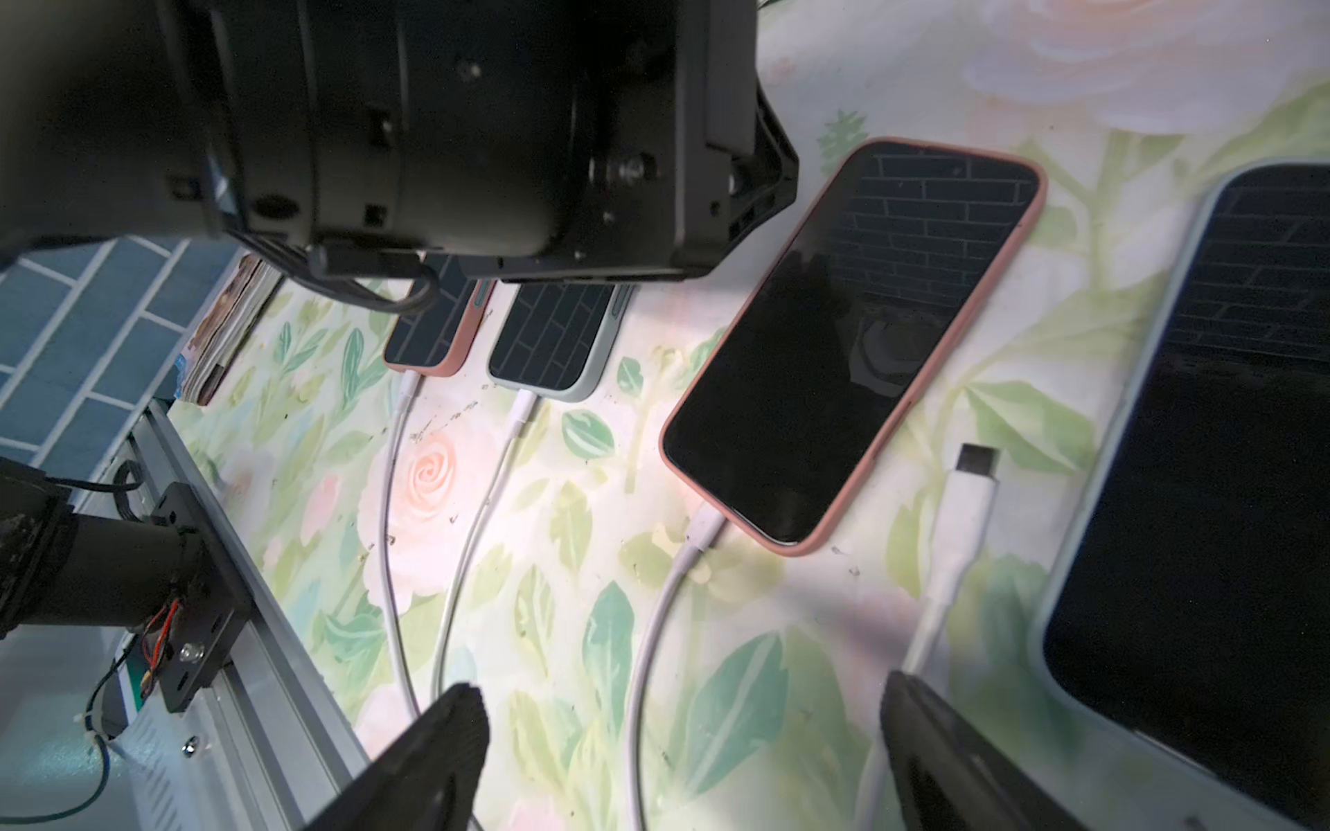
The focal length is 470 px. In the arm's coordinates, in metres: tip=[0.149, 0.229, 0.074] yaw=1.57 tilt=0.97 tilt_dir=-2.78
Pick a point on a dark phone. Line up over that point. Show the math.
Dark phone: pixel (1189, 621)
Going straight down, the gripper lands at: (769, 682)
Gap right in the picture: about 0.102 m
Gap up in the picture: about 0.015 m
Picture right, in the arm's axes = (cos(yaw), sin(yaw)) = (cos(1.57), sin(1.57)) = (0.001, 1.000)
Picture up, in the arm's axes = (-sin(yaw), cos(yaw)) = (-1.000, 0.001)
Move = gap right * picture right + gap up * picture up = 0.102 * (0.001, 1.000) + 0.015 * (-1.000, 0.001) = (-0.015, 0.102) m
Target = tip + move = (0.149, 0.229) + (-0.015, 0.102) = (0.134, 0.331) m
Distance to move = sqrt((-0.015)^2 + 0.102^2) = 0.103 m
Lined up already (within 0.02 m)? 0.103 >= 0.02, so no
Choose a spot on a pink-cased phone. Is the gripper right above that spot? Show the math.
Pink-cased phone: pixel (1022, 229)
Going straight down, the gripper lands at: (769, 682)
Gap right in the picture: about 0.098 m
Gap up in the picture: about 0.129 m
Picture right, in the arm's axes = (cos(yaw), sin(yaw)) = (cos(1.57), sin(1.57)) = (0.001, 1.000)
Picture up, in the arm's axes = (-sin(yaw), cos(yaw)) = (-1.000, 0.001)
Move = gap right * picture right + gap up * picture up = 0.098 * (0.001, 1.000) + 0.129 * (-1.000, 0.001) = (-0.129, 0.098) m
Target = tip + move = (0.149, 0.229) + (-0.129, 0.098) = (0.020, 0.327) m
Distance to move = sqrt((-0.129)^2 + 0.098^2) = 0.162 m
Lined up (within 0.02 m)? 0.162 >= 0.02, so no
